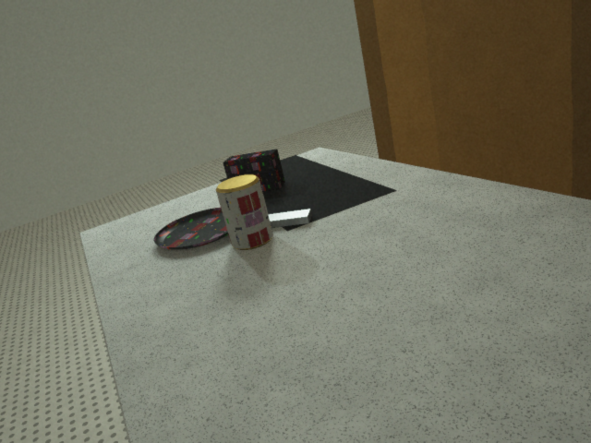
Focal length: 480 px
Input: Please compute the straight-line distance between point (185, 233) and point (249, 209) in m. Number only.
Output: 0.217
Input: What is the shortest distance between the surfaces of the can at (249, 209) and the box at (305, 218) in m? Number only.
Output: 0.007
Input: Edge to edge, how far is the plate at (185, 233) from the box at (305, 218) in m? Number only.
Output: 0.036
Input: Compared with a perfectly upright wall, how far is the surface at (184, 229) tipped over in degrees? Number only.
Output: 89
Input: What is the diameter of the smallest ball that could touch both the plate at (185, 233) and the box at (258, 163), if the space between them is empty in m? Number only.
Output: 0.111
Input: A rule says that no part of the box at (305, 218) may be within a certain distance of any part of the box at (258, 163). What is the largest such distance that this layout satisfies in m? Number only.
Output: 0.182
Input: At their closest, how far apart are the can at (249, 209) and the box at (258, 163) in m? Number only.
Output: 0.224
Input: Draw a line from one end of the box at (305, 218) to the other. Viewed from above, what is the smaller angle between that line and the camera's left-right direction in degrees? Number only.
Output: 11
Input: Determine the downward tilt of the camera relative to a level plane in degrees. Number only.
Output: 21
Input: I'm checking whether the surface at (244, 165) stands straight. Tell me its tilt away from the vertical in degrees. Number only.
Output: 0
